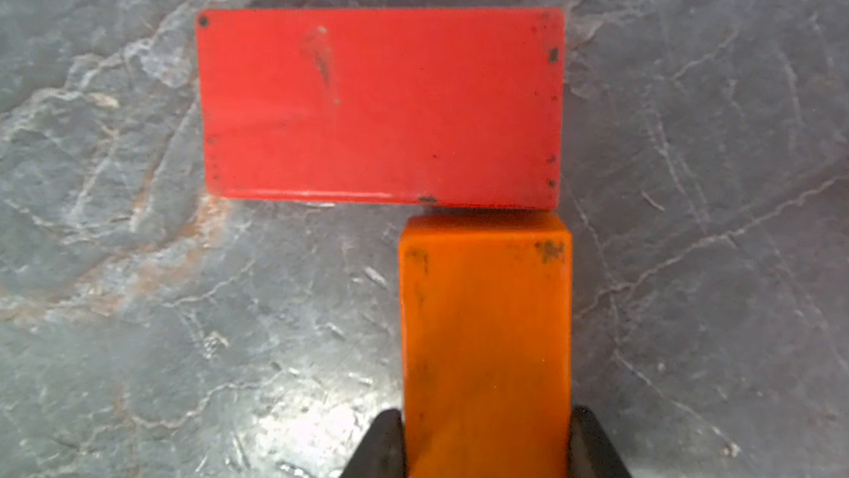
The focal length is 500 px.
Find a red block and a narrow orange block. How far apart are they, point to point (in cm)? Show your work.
Red block: pixel (380, 107), depth: about 8.4 cm
Narrow orange block: pixel (484, 319), depth: about 8.3 cm
Offset across the image: about 3.7 cm
Depth offset = 8.4 - 8.3 = 0.1 cm
Total distance = sqrt(offset across the image^2 + depth offset^2) = sqrt(3.7^2 + 0.1^2) = 3.7 cm
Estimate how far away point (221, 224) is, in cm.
10.5
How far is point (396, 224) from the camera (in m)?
0.10
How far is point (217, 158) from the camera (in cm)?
8.7
